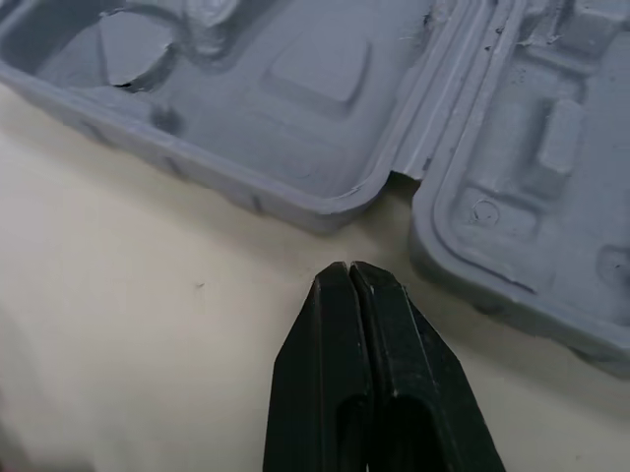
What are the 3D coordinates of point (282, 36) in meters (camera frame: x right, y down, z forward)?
(-0.012, -0.065, 0.126)

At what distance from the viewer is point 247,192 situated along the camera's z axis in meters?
0.098

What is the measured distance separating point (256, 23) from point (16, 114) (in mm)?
78

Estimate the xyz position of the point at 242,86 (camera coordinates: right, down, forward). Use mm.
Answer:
(-23, -46, 119)

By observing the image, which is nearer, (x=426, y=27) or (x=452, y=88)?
(x=452, y=88)

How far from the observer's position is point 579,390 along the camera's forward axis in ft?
0.301

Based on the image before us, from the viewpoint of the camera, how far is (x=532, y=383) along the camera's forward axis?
9.2 centimetres

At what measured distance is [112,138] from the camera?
0.106 m

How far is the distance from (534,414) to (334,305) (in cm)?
5.8

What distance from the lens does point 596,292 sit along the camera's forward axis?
9.4 centimetres

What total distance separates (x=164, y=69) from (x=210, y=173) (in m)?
0.045

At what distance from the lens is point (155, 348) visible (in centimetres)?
9.4

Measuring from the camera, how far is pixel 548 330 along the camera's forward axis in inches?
3.45

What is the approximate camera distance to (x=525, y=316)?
86mm

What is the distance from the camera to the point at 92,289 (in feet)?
0.325

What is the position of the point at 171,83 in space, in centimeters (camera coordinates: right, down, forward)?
(-4.4, -4.7, 11.7)

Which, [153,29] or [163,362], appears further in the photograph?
[153,29]

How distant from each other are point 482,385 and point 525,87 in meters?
0.086

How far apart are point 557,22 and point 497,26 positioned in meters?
0.029

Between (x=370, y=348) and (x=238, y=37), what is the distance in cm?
10.6
